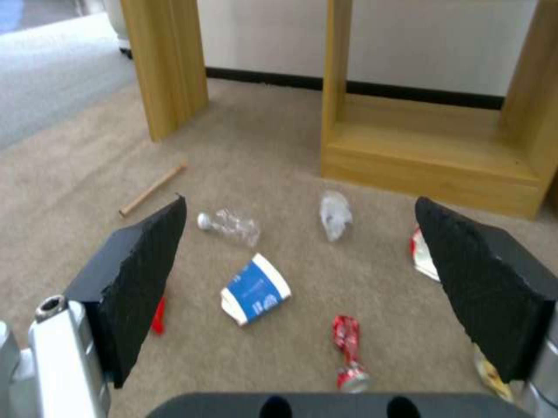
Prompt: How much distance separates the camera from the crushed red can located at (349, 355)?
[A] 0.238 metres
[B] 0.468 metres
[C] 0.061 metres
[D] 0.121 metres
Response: [B] 0.468 metres

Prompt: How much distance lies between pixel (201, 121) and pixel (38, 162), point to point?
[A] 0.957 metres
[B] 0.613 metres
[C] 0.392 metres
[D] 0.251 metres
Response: [B] 0.613 metres

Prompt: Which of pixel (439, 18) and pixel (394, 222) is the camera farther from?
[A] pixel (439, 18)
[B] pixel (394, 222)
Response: [A] pixel (439, 18)

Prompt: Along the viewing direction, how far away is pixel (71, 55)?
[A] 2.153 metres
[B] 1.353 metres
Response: [A] 2.153 metres

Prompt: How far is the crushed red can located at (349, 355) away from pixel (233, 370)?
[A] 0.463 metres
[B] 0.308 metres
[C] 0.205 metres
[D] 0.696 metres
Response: [C] 0.205 metres

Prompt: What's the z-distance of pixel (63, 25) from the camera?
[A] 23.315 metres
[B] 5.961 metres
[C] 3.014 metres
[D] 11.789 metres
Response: [C] 3.014 metres

